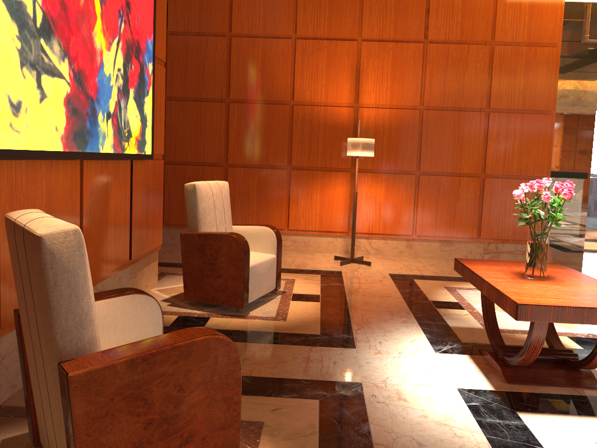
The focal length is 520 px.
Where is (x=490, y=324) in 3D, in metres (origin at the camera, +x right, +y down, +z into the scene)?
(1.24, 0.78, 3.33)

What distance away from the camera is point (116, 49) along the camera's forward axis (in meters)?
3.27

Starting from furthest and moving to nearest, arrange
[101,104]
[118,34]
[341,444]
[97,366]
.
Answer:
[118,34]
[101,104]
[341,444]
[97,366]

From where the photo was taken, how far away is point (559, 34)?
6.22m

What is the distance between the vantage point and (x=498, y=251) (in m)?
6.50

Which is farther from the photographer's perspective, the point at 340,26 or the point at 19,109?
the point at 340,26

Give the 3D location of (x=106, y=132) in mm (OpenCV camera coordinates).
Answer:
(-1180, -438, 3182)

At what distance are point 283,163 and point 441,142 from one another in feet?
6.46

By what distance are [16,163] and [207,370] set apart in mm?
1405

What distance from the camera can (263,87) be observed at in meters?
6.41

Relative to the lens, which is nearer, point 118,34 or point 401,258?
point 118,34

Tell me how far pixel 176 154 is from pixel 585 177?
509 cm

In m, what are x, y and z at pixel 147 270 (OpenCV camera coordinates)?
(-1.28, 0.57, 4.36)

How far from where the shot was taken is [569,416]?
8.16 ft

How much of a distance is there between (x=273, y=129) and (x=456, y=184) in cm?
237

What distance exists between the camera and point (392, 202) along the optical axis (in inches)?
254

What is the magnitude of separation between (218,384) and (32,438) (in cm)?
85

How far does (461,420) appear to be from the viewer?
2.40 metres

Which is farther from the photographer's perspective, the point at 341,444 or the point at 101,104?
the point at 101,104

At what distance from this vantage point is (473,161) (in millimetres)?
6372

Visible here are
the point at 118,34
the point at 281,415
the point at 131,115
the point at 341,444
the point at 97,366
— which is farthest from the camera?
the point at 131,115

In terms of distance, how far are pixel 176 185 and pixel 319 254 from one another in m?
2.02

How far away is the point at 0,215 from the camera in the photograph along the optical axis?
2.26 metres
